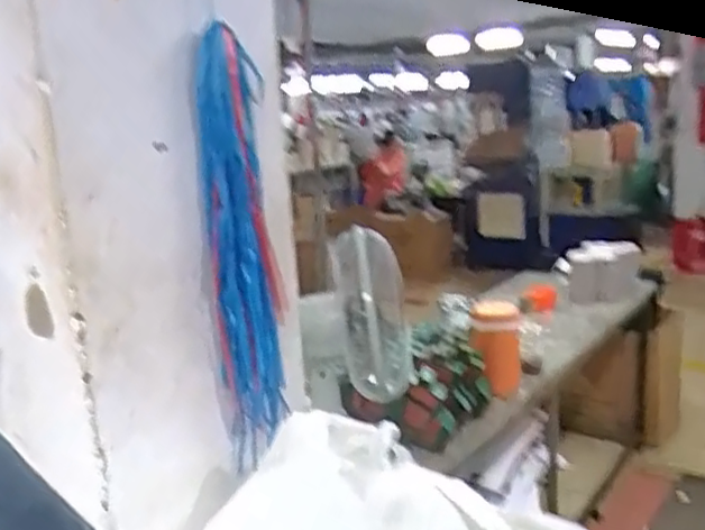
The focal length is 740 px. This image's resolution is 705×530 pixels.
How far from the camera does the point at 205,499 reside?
1.163 meters

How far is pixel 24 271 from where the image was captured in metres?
1.019

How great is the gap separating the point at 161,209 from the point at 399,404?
2.676ft

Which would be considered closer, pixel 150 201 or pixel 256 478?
pixel 256 478

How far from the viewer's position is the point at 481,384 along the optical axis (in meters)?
1.888

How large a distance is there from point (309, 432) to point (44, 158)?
507 mm

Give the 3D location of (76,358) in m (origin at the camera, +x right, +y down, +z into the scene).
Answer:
(-0.366, 0.124, 0.985)

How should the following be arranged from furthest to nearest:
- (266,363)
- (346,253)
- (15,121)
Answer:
(346,253) > (266,363) > (15,121)

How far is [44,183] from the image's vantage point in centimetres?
95.6

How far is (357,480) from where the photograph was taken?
0.951 meters

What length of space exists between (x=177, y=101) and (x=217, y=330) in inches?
14.11

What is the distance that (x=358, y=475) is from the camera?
0.959 meters

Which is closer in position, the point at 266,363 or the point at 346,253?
the point at 266,363

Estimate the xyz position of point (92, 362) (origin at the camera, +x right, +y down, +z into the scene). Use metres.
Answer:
(-0.351, 0.131, 1.001)

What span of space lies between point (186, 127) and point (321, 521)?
59.0 cm

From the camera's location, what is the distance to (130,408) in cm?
109.2

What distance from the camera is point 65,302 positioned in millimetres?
980

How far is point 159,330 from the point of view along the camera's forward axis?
1.149m

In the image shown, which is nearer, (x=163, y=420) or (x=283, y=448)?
(x=283, y=448)

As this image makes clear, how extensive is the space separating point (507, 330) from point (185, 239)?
43.40 inches

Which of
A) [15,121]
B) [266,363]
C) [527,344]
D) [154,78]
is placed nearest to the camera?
[15,121]

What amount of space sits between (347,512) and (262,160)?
568mm

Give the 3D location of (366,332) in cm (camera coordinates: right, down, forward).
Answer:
(2.8, 13.4, 146.6)
